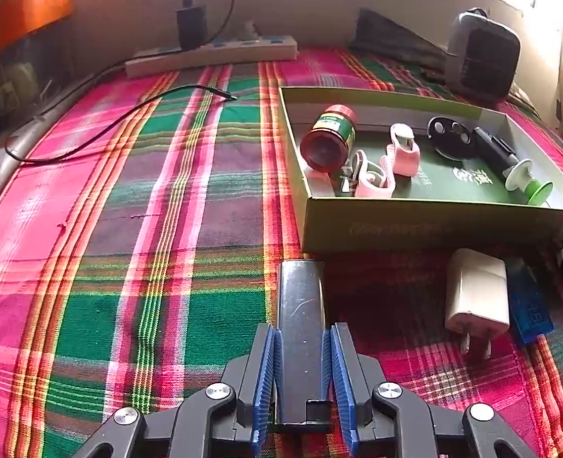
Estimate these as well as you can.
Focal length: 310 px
Q: is the camera less than 0.08 metres away from the box at x=439, y=227
A: No.
Q: is the camera less than 0.2 metres away from the spot at pixel x=98, y=356
A: Yes.
Q: is the camera less than 0.05 metres away from the dark flat bar at x=301, y=314
A: No.
Q: is the camera less than 0.2 metres away from the spot at pixel x=387, y=4
A: No.
Q: is the camera less than 0.5 metres away from the spot at pixel x=479, y=83
A: Yes.
Q: is the camera less than 0.1 metres away from the spot at pixel x=74, y=251
A: No.
Q: What distance is the spot at pixel x=285, y=318 from the camera at?
A: 0.118 metres.
